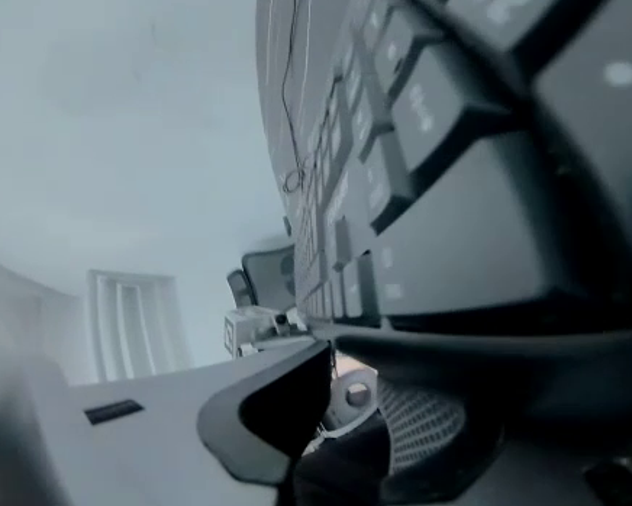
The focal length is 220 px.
### Depth-wise, point (x=297, y=77) or point (x=196, y=329): which comes first?
Point (x=297, y=77).

### What margin of depth does point (x=205, y=284) have over point (x=171, y=142)? Measure in cm.
107.9 cm.

### Which has the lower depth value, point (x=165, y=174) or point (x=296, y=112)?
Point (x=296, y=112).

### How far away does point (x=238, y=192) sit from the point where this was shot? Measure in cm.
112.9 cm.

